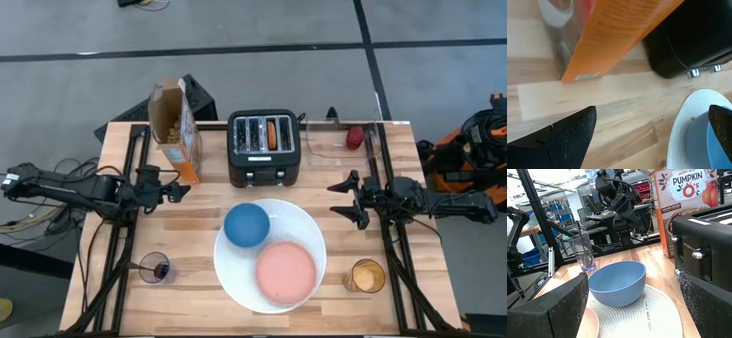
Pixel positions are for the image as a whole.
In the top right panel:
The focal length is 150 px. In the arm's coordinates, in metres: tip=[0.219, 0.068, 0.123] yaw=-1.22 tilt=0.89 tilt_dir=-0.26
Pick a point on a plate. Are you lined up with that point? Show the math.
Plate: pixel (693, 122)
Going straight down, the gripper lands at: (591, 125)
Error right in the picture ~ 0.185 m
Error up in the picture ~ 0.012 m
Picture right, in the arm's axes = (cos(yaw), sin(yaw)) = (cos(-1.22), sin(-1.22)) = (0.344, -0.939)
Picture up, in the arm's axes = (-sin(yaw), cos(yaw)) = (0.939, 0.344)
Move = error right * picture right + error up * picture up = 0.185 * (0.344, -0.939) + 0.012 * (0.939, 0.344) = (0.075, -0.170) m
Goal = tip + move = (0.219, 0.068) + (0.075, -0.170) = (0.294, -0.102) m
Distance to move = sqrt(0.075**2 + (-0.170)**2) = 0.186 m
Lined up (within 0.02 m)? 0.186 >= 0.02, so no
